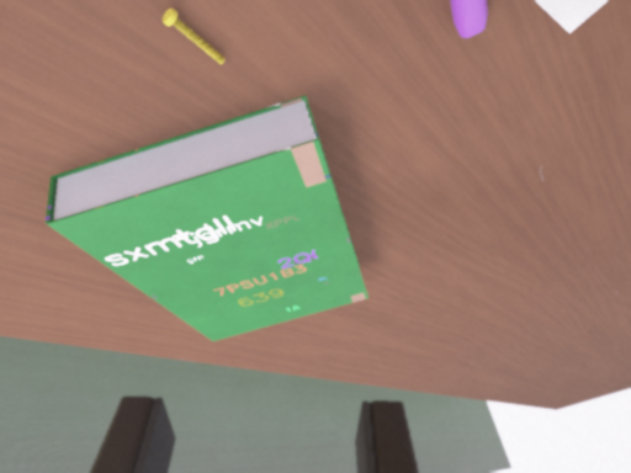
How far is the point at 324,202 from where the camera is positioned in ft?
0.77

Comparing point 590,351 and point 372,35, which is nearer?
point 372,35

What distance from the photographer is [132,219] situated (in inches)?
8.46

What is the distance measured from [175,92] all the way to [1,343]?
50.8cm

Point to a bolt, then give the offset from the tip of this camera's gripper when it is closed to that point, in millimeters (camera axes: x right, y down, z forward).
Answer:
(190, 33), offset (-32, -122, 45)

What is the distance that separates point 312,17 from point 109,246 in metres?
0.14

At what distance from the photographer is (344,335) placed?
49.9 centimetres

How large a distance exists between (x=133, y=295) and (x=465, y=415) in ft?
4.86

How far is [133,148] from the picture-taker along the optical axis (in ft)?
0.71

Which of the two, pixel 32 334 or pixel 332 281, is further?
pixel 32 334

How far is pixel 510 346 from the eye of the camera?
0.69 meters

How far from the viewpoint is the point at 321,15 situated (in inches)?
7.01

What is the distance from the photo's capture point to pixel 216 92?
0.20 m

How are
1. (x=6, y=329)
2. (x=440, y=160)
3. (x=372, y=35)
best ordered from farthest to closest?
(x=6, y=329)
(x=440, y=160)
(x=372, y=35)

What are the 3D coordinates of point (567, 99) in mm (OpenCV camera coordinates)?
(133, -73, 248)

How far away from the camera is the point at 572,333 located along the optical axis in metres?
0.70

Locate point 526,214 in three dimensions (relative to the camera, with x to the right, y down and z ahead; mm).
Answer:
(158, -16, 350)

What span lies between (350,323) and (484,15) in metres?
0.34

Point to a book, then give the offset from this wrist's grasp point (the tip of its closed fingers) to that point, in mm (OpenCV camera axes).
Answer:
(219, 222), offset (-33, -56, 106)
